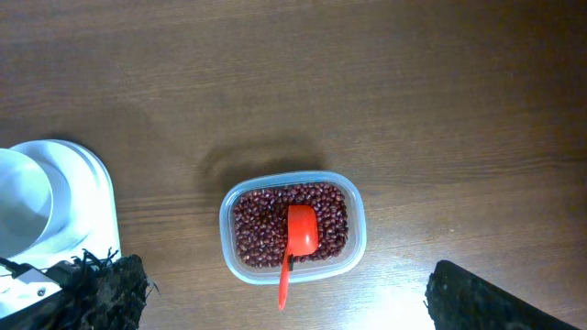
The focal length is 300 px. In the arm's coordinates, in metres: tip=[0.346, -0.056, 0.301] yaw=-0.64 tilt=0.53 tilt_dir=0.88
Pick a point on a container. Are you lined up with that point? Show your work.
Container: pixel (310, 270)
Going straight down, the gripper lands at: (285, 216)
Offset right in the picture ≈ 0.028 m
Offset up in the picture ≈ -0.059 m
Picture right, in the arm's axes = (cos(yaw), sin(yaw)) = (cos(-0.64), sin(-0.64)) = (0.802, -0.597)
Picture up, in the arm's axes = (-sin(yaw), cos(yaw)) = (0.597, 0.802)
Move = offset right × picture right + offset up × picture up = 0.028 × (0.802, -0.597) + (-0.059) × (0.597, 0.802) = (-0.013, -0.064) m
Goal = tip + move = (0.346, -0.056) + (-0.013, -0.064) = (0.333, -0.120) m
Distance to move = √((-0.013)² + (-0.064)²) = 0.065 m
Lined up (within 0.02 m)? 0.065 ≥ 0.02, so no
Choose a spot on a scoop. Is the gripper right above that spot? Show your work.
Scoop: pixel (303, 223)
Going straight down, the gripper lands at: (285, 216)
Offset right in the picture ≈ 0.019 m
Offset up in the picture ≈ -0.006 m
Picture right, in the arm's axes = (cos(yaw), sin(yaw)) = (cos(-0.64), sin(-0.64)) = (0.802, -0.597)
Picture up, in the arm's axes = (-sin(yaw), cos(yaw)) = (0.597, 0.802)
Move = offset right × picture right + offset up × picture up = 0.019 × (0.802, -0.597) + (-0.006) × (0.597, 0.802) = (0.012, -0.016) m
Goal = tip + move = (0.346, -0.056) + (0.012, -0.016) = (0.358, -0.072) m
Distance to move = √(0.012² + (-0.016)²) = 0.02000 m
Lined up (within 0.02 m)? 0.02000 ≥ 0.02, so no
